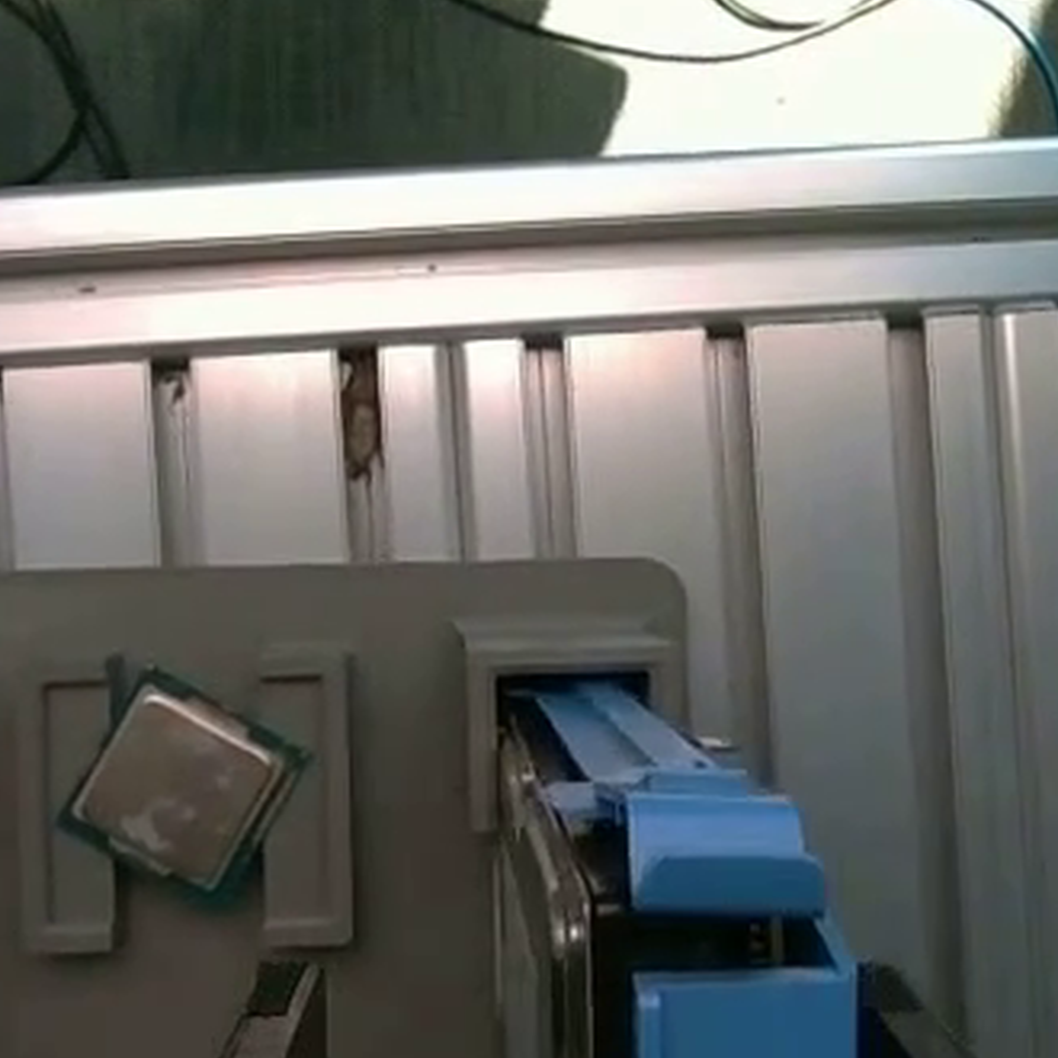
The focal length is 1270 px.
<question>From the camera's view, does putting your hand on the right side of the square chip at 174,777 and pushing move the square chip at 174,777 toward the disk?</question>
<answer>no</answer>
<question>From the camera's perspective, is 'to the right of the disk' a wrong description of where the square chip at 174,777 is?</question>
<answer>yes</answer>
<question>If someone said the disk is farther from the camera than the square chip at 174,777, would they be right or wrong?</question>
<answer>wrong</answer>
